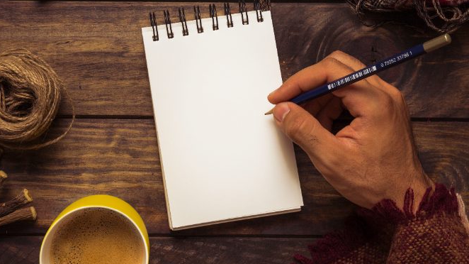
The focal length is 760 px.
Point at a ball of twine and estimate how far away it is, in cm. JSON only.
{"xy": [15, 96], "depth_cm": 64.4}
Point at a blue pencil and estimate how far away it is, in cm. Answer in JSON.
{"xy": [373, 69], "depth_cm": 60.9}
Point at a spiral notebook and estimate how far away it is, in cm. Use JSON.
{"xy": [219, 118], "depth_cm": 67.7}
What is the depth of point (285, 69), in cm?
68.9
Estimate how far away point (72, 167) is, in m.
0.682
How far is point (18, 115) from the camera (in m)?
0.656
